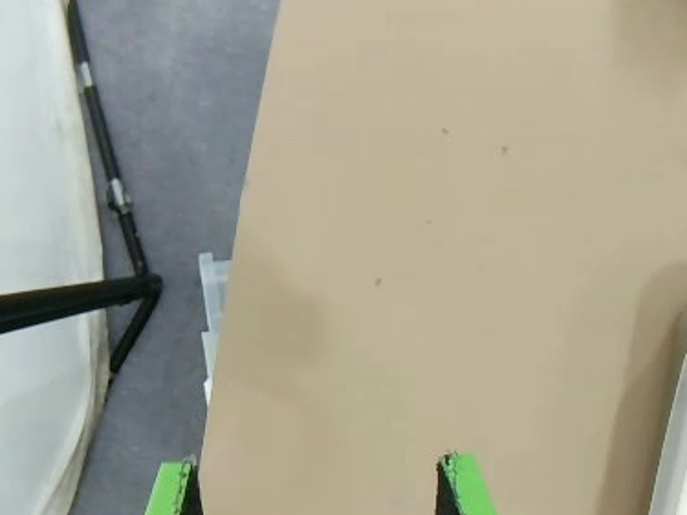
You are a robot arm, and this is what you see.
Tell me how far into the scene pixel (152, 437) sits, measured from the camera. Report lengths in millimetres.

1292 mm or so.

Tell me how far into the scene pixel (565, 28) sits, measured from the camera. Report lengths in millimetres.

337 mm or so.

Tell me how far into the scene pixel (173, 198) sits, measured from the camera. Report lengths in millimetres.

1277 mm or so.

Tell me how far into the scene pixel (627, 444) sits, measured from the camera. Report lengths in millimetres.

341 mm or so.

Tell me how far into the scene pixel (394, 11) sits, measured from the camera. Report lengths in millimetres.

336 mm or so.

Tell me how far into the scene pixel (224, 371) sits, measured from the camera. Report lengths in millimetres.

338 mm or so.

